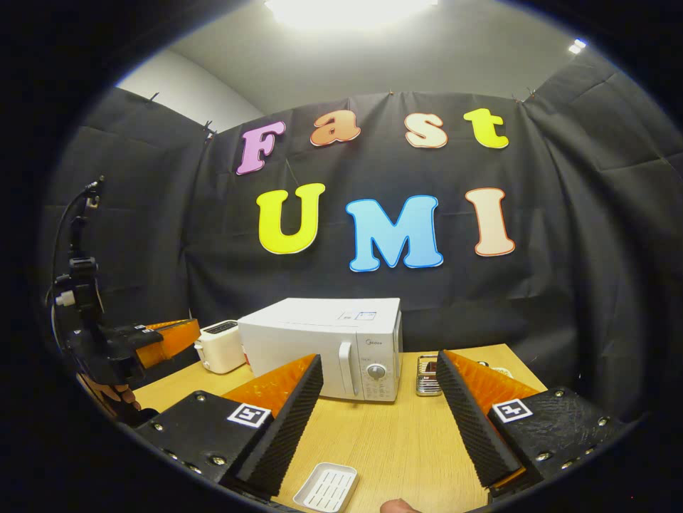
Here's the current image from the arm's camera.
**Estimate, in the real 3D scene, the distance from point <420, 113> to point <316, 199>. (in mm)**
Just about 683mm.

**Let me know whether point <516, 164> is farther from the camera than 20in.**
Yes.

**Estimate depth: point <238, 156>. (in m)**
Maybe 1.026m.

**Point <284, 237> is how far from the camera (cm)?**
Around 92.4cm.

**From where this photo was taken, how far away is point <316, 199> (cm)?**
Somewhere near 90.5cm.

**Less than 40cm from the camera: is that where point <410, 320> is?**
No.

